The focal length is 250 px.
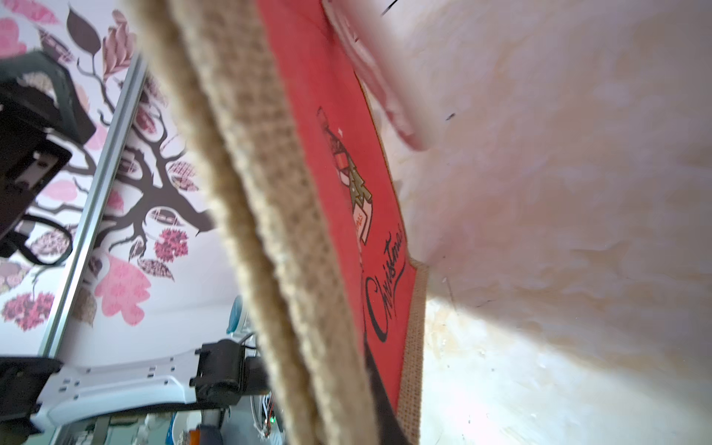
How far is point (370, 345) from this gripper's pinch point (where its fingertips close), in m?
0.015

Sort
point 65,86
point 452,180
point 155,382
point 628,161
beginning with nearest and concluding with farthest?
1. point 628,161
2. point 65,86
3. point 452,180
4. point 155,382

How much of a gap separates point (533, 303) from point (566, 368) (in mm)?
39

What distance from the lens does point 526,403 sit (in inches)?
6.77

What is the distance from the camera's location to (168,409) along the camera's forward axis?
464mm

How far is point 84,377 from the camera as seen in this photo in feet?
1.254

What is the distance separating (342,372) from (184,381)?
1.587 ft

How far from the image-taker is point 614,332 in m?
0.147

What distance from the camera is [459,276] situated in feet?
0.785

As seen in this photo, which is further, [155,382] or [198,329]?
[198,329]

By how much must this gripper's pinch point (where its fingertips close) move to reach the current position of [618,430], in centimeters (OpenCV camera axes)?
(14.7, 6.0, 4.1)

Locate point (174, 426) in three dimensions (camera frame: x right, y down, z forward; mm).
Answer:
(-536, 618, 777)

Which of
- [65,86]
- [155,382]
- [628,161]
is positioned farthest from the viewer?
[155,382]

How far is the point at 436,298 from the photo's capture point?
0.830 ft

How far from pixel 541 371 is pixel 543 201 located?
115mm

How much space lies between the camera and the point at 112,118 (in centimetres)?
61.6

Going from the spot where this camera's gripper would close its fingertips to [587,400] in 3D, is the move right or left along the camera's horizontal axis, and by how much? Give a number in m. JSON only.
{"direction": "right", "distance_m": 0.143}

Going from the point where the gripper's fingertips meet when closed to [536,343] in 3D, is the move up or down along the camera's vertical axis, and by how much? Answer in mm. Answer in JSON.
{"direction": "down", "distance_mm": 35}

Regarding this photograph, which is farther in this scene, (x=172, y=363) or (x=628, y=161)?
(x=172, y=363)

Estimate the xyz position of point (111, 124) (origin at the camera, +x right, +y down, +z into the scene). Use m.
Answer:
(-0.573, -0.203, 0.605)

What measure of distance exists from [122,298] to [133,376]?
1.118ft

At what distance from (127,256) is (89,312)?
0.470 ft

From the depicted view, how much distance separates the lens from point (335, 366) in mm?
52

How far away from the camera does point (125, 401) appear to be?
38.8 centimetres

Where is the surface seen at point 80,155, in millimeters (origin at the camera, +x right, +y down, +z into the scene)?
(-631, -128, 589)

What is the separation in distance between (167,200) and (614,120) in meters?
0.833

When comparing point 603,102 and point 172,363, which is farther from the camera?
point 172,363
